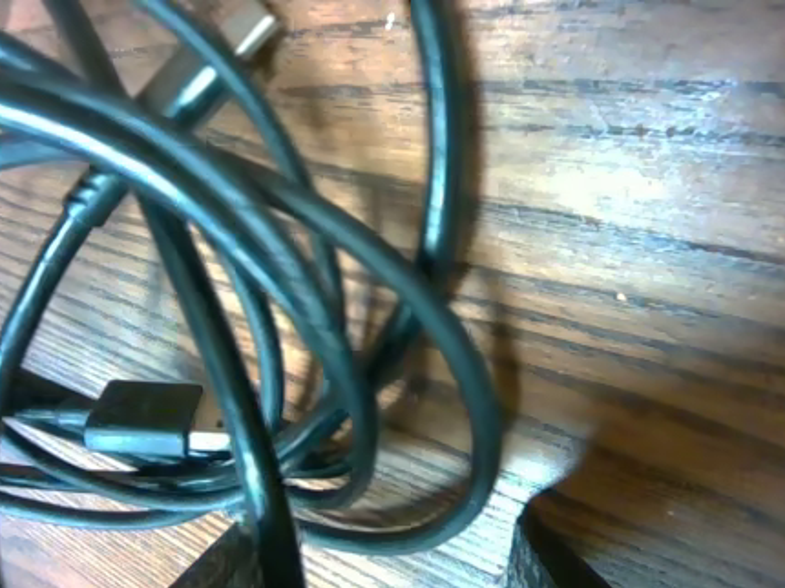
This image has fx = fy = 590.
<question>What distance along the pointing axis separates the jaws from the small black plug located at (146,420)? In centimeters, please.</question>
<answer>1.9 centimeters</answer>
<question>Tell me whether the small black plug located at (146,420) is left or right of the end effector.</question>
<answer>Left</answer>
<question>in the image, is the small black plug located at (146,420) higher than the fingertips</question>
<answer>Yes</answer>
